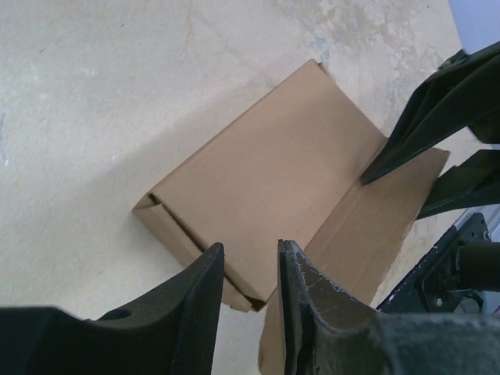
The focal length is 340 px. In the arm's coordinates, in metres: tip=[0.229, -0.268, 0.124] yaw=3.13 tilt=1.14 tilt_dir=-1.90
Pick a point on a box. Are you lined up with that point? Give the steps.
Box: at (266, 187)
Spot straight below the gripper: (181, 248)
Offset right in the image ≈ 0.040 m
Offset up in the image ≈ 0.039 m
Image right, in the arm's axes = (cos(yaw), sin(yaw)) = (cos(3.13), sin(3.13)) = (-1.000, 0.012)
Image up, in the arm's axes = (-sin(yaw), cos(yaw)) = (-0.012, -1.000)
Move = offset right × image right + offset up × image up = 0.040 × (-1.000, 0.012) + 0.039 × (-0.012, -1.000) = (-0.040, -0.039) m
Goal = tip + move = (0.229, -0.268) + (-0.040, -0.039) = (0.189, -0.307) m
Distance to move = √((-0.040)² + (-0.039)²) = 0.056 m
Lined up (within 0.02 m)? 0.056 ≥ 0.02, so no
